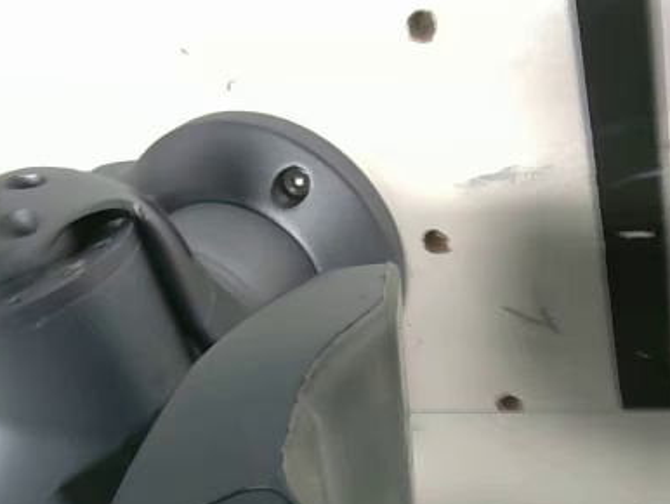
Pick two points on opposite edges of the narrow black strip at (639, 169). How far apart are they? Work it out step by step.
Real size ≈ 1.8 cm
Endpoints: (596, 172), (664, 168)
Size in pixels = √((664 - 596)² + (172 - 168)²) = 68 px
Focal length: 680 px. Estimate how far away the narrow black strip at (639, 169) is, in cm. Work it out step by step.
Distance = focal length · real size / size in pixels = 680 · 1.8 / 68 = 18.0 cm
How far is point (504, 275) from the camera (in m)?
0.224
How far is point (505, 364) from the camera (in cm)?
24.5
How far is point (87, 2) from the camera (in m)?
0.212
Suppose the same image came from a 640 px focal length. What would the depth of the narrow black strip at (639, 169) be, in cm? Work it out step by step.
Distance = focal length · real size / size in pixels = 640 · 1.8 / 68 = 16.9 cm
